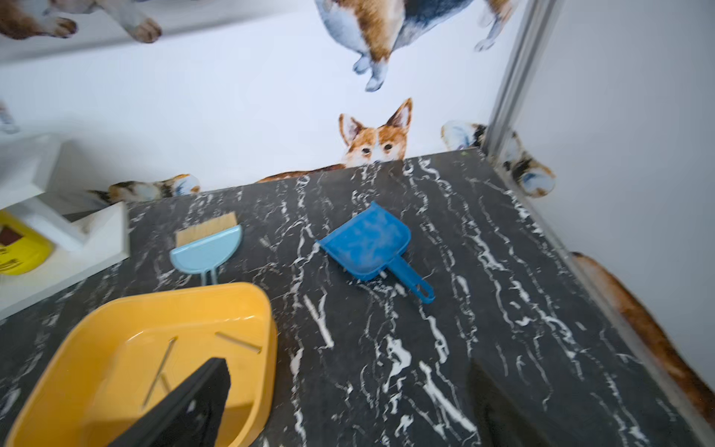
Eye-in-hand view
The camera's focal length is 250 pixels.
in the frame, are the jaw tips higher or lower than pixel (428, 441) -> higher
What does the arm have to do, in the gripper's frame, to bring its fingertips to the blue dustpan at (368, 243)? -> 3.2 centimeters right, then 11.7 centimeters down, then 29.0 centimeters forward
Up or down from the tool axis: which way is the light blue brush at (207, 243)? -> down
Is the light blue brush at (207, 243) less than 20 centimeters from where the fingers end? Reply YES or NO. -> NO
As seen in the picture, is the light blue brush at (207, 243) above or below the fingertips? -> above
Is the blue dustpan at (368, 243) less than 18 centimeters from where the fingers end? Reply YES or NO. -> NO
